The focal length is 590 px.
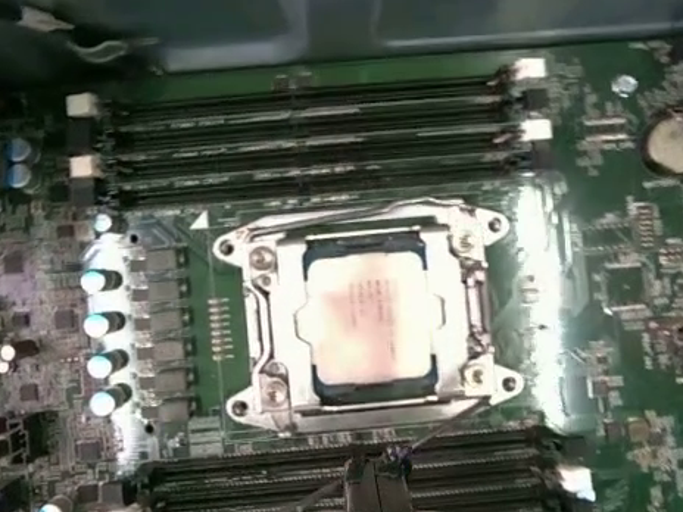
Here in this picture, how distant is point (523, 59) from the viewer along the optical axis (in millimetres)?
210

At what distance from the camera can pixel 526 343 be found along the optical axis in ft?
0.682

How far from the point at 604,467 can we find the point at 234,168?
16.9 cm

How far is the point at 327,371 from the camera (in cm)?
19.8

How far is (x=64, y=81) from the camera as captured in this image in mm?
205

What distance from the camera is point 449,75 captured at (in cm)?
20.8

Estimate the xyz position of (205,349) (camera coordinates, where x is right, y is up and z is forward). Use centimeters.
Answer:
(-4.8, -3.3, 20.5)

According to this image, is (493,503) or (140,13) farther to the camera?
(493,503)

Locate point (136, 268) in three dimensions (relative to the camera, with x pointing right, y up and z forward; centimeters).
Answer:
(-7.2, -0.4, 20.4)

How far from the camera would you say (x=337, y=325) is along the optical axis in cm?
19.9

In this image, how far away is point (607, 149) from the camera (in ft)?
0.692

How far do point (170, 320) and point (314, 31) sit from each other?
0.107 m

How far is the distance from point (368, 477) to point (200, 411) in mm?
83

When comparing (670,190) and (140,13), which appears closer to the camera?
(140,13)

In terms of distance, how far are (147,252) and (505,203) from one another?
0.127 m

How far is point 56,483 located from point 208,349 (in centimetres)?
7.1

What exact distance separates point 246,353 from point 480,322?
8.2 centimetres

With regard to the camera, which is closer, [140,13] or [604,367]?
[140,13]

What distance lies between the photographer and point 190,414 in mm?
200

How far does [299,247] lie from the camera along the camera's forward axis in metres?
0.201

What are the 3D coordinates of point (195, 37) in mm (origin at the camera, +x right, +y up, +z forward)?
(-47, 71, 188)
